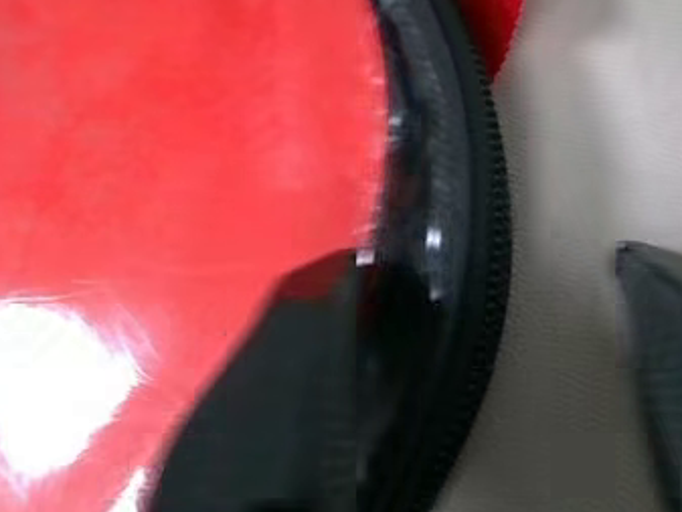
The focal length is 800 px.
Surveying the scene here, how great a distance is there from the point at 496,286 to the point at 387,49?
3.6cm

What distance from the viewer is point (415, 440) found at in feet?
0.29

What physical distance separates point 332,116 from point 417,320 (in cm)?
3.3

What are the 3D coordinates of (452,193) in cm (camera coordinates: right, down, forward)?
(1.3, -0.8, 9.5)

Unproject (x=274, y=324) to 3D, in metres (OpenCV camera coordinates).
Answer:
(-0.006, 0.007, 0.078)

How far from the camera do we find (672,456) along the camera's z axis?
7.7cm

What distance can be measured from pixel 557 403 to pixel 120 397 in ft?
0.19

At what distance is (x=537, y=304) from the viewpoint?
107 mm

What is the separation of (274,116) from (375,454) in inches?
2.00

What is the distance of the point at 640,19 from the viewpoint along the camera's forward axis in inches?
4.37

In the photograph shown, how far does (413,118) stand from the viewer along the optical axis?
10.1cm

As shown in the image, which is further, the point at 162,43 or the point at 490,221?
the point at 162,43

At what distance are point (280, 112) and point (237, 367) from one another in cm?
5.0

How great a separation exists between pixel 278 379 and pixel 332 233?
0.03 metres

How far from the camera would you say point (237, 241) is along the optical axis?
0.367 feet

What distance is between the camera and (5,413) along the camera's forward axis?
123 mm

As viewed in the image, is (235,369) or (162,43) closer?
(235,369)

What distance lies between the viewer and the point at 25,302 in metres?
0.13

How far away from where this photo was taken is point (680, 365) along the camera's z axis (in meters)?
0.08

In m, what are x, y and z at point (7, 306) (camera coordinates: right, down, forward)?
(-0.051, 0.008, 0.129)

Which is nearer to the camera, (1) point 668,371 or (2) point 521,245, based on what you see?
(1) point 668,371
